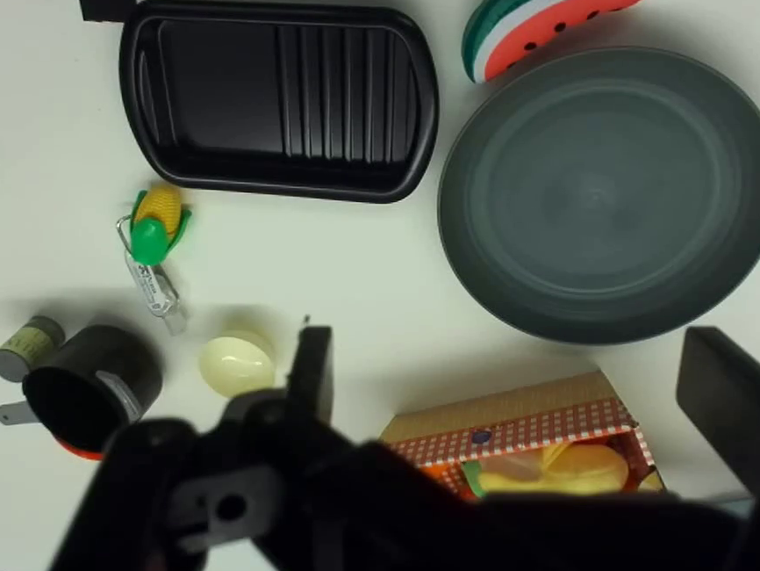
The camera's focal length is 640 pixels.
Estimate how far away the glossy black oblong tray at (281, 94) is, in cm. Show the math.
Real size ≈ 25.6 cm
Edges: (122, 94), (437, 107)
Apparent size = √((437 − 122)² + (107 − 94)²) = 315 px
Distance from the camera = focal length × real size / apparent size = 640 × 25.6 / 315 = 52.0 cm
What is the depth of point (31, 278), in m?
0.678
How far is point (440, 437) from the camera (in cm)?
61.2
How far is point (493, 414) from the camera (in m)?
0.617
